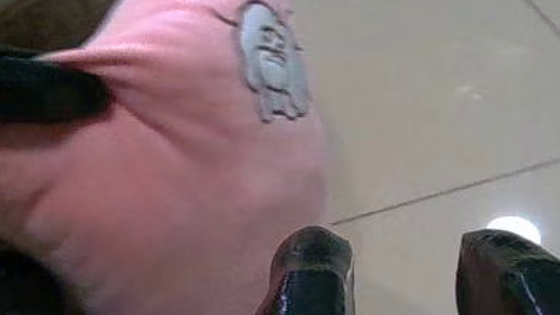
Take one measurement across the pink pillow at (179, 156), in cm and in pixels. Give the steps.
Physical span ≈ 21.9 cm
Edges: (68, 282), (291, 30)
Span in the image = √((291 - 68)² + (282 - 30)²) = 337 px
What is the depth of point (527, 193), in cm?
66.5
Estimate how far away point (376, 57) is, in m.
0.828
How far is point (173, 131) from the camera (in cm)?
32.3
